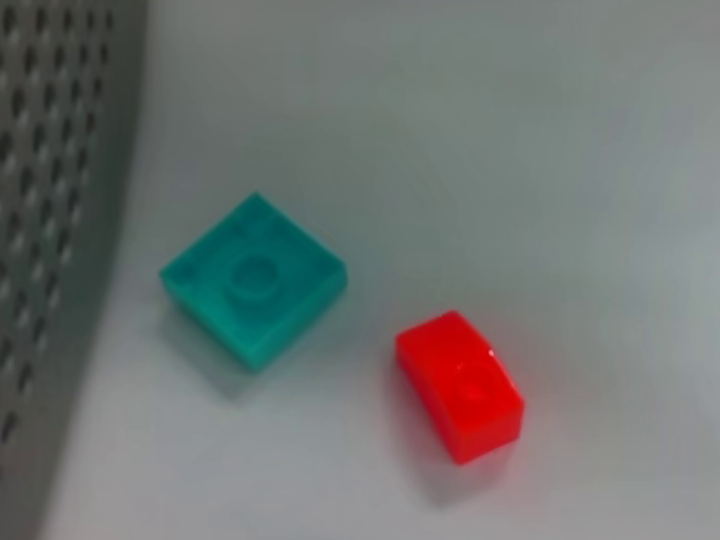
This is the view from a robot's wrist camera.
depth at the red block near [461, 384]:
0.208 m
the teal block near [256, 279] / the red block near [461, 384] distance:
0.057 m
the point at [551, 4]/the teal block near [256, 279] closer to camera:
the teal block near [256, 279]
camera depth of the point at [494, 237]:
0.245 m
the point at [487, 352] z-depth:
0.213 m
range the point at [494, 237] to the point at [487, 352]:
0.041 m
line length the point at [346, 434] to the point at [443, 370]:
0.027 m
